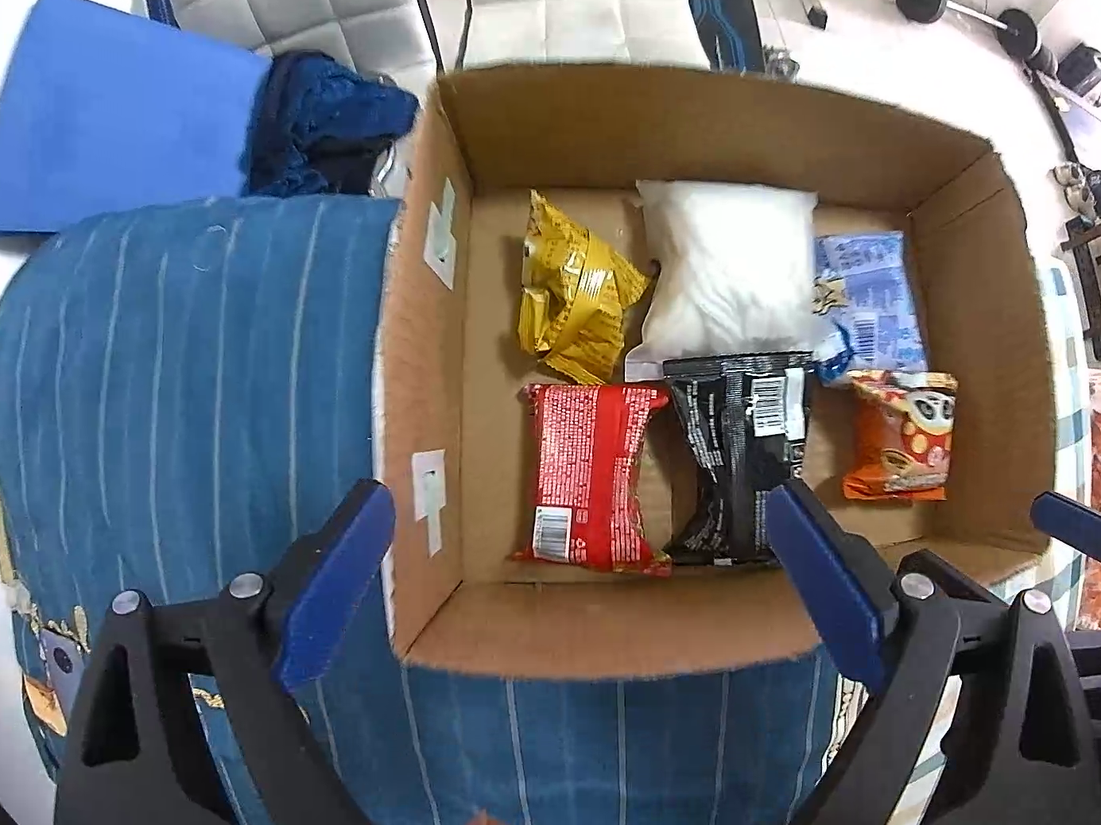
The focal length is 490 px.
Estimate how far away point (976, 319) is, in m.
0.231
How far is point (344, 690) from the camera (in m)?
0.223
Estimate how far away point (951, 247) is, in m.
0.251
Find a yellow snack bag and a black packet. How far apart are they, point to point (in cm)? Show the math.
Yellow snack bag: at (576, 286), depth ≈ 22.3 cm
Black packet: at (740, 408), depth ≈ 23.3 cm
Offset across the image ≈ 10.0 cm
Depth offset = 23.3 - 22.3 = 1.0 cm
Straight-line distance = √(offset across the image² + depth offset²) = √(10.0² + 1.0²) = 10.0 cm
